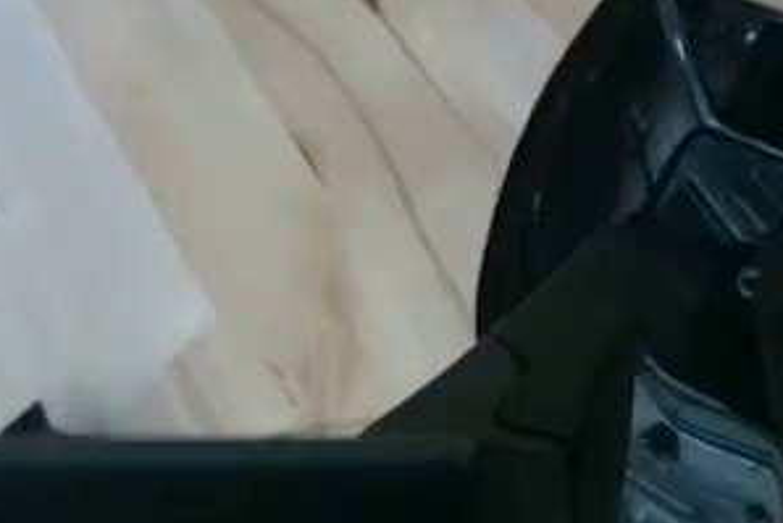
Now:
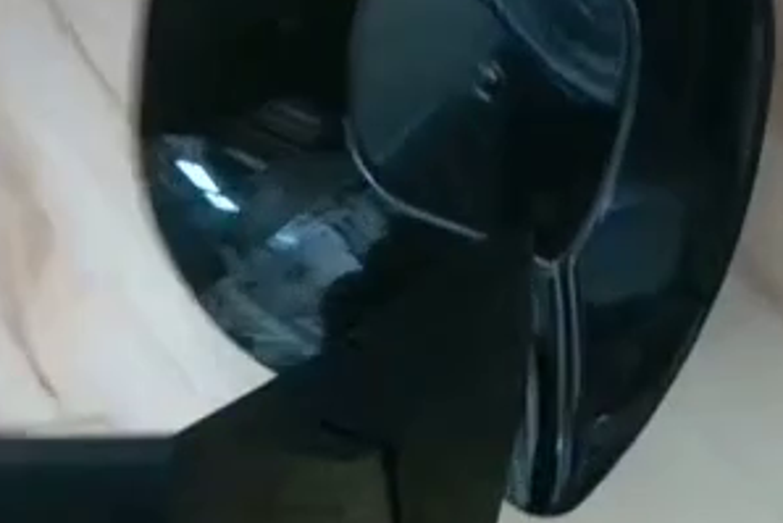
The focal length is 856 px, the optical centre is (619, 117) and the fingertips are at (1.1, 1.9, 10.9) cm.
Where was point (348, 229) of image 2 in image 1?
[657, 404]
